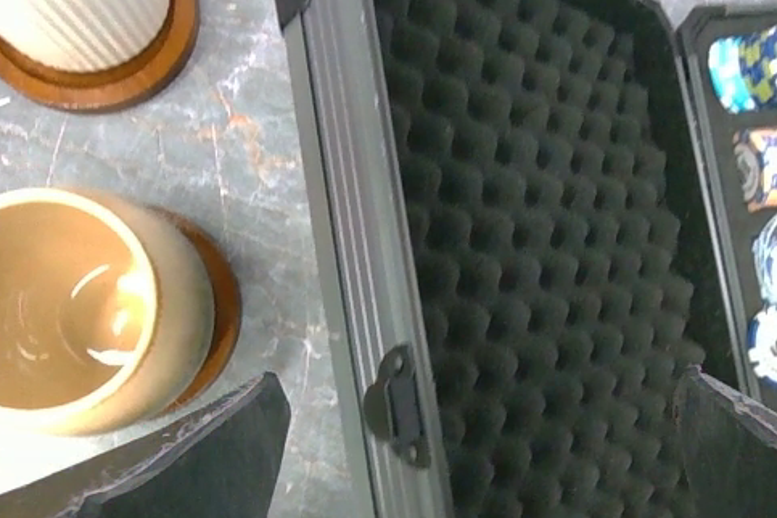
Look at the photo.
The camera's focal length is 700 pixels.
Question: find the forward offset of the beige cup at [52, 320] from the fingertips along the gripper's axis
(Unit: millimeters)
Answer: 111 mm

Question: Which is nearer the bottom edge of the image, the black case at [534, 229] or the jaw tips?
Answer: the jaw tips

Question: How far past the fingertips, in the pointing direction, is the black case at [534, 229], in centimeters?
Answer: 11.5 cm

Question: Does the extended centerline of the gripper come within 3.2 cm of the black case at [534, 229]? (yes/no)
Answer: no

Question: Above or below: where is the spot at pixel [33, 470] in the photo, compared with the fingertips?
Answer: below

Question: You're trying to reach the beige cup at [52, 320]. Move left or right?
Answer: left

